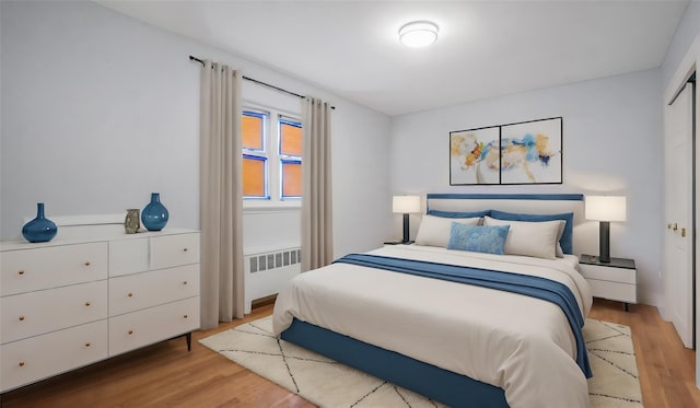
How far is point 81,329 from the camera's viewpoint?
197 cm

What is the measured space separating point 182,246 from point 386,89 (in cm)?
290

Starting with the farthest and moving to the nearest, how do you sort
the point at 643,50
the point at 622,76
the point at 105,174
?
the point at 622,76, the point at 643,50, the point at 105,174

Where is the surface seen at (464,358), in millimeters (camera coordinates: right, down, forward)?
(582, 785, 1688)

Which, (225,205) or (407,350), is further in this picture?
(225,205)

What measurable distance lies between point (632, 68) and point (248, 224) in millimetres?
4263

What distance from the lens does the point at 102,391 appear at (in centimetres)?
196

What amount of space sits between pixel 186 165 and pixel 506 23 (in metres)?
2.84

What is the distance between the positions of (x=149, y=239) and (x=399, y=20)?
2.41 m

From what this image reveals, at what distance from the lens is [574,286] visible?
2514 millimetres

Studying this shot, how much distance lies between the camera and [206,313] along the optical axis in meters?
2.89

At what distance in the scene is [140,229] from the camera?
2494 millimetres

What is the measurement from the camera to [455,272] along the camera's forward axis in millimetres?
2486

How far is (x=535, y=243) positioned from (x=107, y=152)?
3773mm

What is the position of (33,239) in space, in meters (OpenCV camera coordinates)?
(-1.81, 0.20, 1.89)

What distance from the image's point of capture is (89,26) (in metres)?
2.35

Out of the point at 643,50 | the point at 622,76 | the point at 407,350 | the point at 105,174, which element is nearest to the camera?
the point at 407,350

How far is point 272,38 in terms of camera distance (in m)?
2.84

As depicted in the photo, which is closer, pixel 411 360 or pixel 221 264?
pixel 411 360

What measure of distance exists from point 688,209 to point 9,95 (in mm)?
4710

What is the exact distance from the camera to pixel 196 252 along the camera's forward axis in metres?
2.52

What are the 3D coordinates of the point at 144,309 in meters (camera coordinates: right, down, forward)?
(-1.39, 0.71, 2.25)

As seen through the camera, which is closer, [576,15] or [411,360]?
[411,360]
